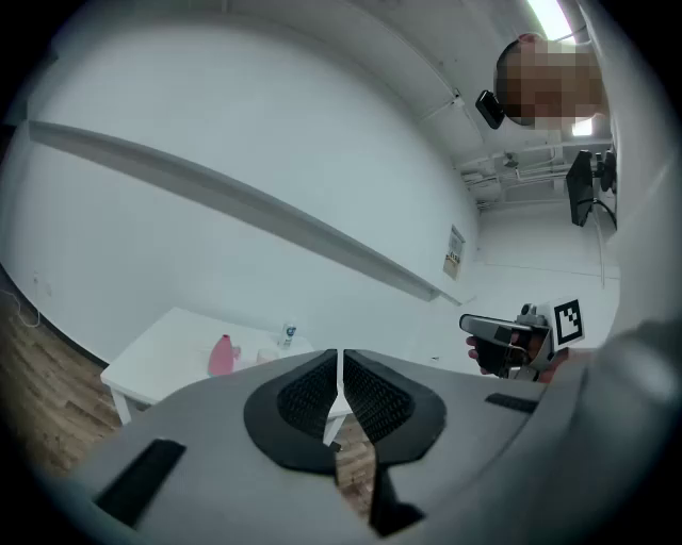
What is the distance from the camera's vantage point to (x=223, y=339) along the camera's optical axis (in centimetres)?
41.8

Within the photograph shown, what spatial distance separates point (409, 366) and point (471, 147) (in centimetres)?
249.2

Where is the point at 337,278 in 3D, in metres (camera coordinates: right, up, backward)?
(-0.032, -0.041, -1.129)

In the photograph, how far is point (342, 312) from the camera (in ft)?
3.854

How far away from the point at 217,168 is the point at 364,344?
1.558 metres

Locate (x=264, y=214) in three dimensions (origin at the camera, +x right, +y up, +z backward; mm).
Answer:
(-453, 343, -864)

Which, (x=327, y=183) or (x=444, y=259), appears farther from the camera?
(x=444, y=259)

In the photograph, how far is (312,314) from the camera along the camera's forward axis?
106.4 cm

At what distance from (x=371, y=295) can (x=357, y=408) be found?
1227mm

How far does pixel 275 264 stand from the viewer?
0.922m

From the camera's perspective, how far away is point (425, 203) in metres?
1.317

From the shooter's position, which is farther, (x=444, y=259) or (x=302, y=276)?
(x=444, y=259)

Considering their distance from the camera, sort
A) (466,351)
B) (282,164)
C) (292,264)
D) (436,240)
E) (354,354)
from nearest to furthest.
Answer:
(354,354)
(282,164)
(292,264)
(436,240)
(466,351)

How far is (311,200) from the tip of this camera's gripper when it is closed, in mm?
871

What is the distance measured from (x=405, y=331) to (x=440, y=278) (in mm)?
667

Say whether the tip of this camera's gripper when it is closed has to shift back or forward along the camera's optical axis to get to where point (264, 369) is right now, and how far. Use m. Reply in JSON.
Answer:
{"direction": "back", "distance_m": 0.036}

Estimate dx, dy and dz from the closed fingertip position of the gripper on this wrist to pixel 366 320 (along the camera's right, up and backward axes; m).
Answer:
(0.192, -0.347, -1.178)

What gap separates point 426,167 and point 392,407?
184.4 centimetres

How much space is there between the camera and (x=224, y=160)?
1.940 ft

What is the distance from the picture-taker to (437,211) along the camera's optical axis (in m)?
1.418

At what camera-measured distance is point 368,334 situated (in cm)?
131.6

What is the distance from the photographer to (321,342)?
3.645 feet

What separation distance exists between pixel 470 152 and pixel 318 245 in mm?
2199

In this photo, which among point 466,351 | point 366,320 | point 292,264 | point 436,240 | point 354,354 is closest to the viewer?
point 354,354

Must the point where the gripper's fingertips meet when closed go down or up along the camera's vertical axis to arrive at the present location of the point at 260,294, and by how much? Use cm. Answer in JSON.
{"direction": "down", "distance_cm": 7.6}

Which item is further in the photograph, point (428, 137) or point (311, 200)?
point (428, 137)

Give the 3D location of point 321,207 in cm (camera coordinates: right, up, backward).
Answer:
(-11.5, 37.1, -86.4)
